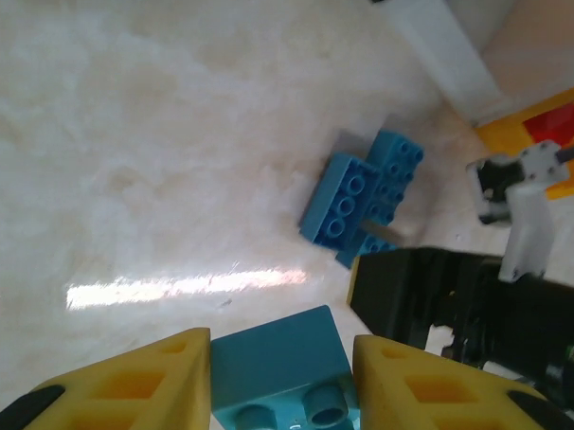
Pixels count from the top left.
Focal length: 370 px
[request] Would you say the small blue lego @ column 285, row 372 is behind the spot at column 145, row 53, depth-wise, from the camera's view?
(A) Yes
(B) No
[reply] B
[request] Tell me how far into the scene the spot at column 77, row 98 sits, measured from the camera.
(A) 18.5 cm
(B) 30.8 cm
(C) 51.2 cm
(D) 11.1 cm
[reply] A
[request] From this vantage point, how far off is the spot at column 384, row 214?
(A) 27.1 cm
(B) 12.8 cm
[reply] A
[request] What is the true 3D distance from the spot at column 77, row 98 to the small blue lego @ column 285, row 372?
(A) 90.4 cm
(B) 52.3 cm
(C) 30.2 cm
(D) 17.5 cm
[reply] D
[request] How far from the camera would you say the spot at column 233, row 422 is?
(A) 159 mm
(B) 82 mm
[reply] B
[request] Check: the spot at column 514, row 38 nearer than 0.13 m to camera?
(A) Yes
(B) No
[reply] B
